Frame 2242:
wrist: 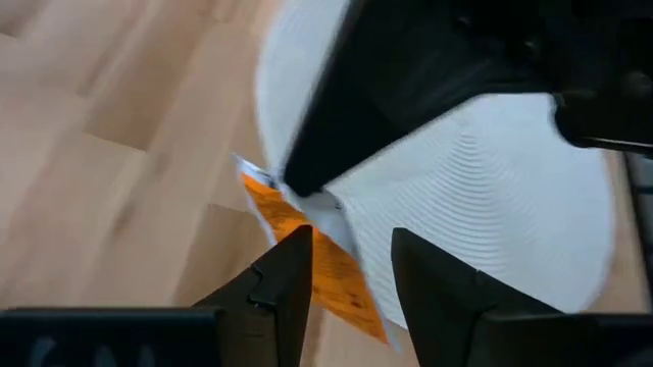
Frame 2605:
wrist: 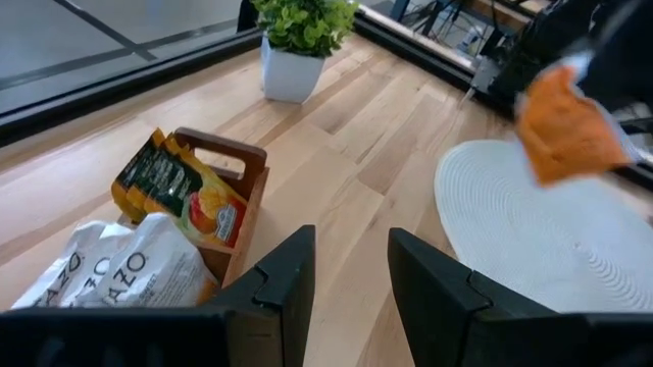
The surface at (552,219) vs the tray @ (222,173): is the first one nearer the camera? No.
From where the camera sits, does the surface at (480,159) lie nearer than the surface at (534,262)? No.
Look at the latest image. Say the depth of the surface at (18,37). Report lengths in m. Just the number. 1.710
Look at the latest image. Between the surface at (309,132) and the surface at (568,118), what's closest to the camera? surface at (568,118)
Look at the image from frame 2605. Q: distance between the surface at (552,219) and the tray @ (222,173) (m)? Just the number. 0.401
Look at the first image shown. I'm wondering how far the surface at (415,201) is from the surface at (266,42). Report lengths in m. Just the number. 0.170
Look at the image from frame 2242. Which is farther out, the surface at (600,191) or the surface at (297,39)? surface at (600,191)
